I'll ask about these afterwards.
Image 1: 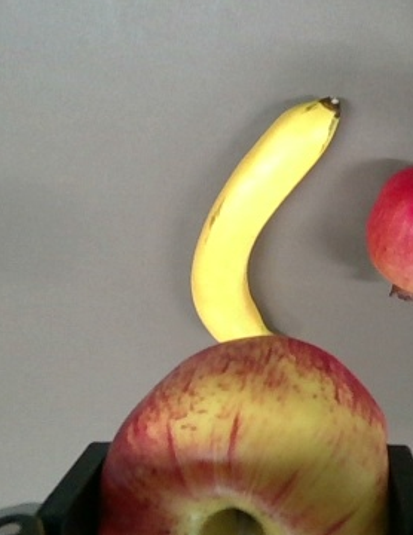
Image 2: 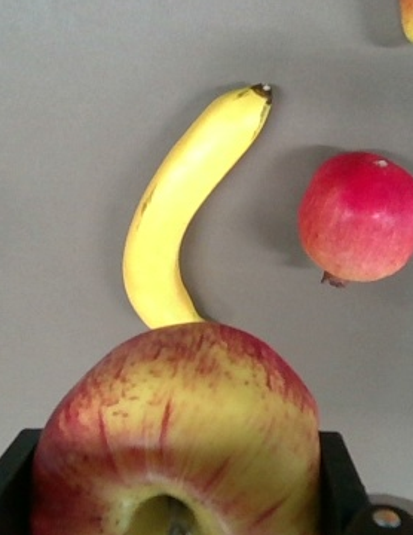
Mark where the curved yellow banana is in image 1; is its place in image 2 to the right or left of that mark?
Left
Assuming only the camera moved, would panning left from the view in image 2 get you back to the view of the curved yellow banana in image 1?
Yes
